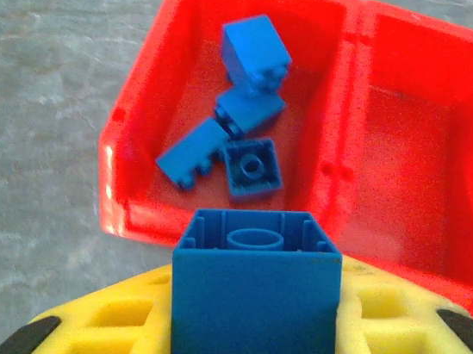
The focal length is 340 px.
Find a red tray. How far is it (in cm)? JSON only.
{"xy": [360, 27], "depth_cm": 21.3}
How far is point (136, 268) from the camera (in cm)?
22.4
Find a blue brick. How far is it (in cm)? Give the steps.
Pixel: (257, 294)
Opposite edges: (172, 281), (340, 281)
Size in pixels = 340 - 172 = 168 px
Real size: about 3.1 cm
Distance from the camera = focal length * real size / size in pixels = 340 * 3.1 / 168 = 6.3 cm
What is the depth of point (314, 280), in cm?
6.2
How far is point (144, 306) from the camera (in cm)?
7.0
